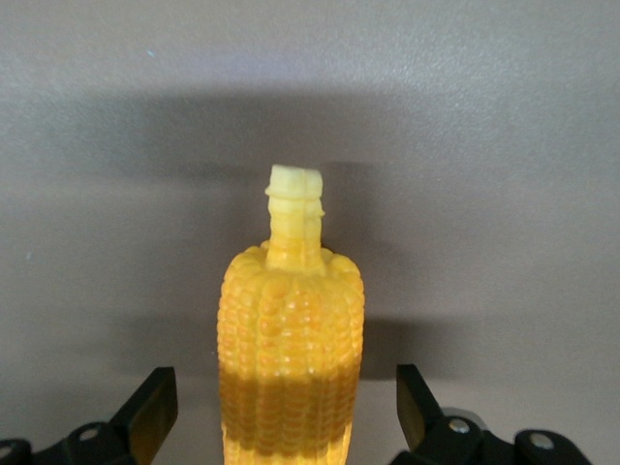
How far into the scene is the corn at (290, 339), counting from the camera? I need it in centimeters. 11.5
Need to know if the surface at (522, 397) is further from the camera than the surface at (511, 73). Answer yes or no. Yes.
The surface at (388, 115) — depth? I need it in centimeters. 13.4
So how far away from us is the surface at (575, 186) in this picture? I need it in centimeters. 13.8
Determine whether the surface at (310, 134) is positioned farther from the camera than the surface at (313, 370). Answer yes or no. Yes.
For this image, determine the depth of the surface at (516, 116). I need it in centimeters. 13.2
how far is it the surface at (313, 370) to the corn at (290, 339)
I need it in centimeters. 1.3
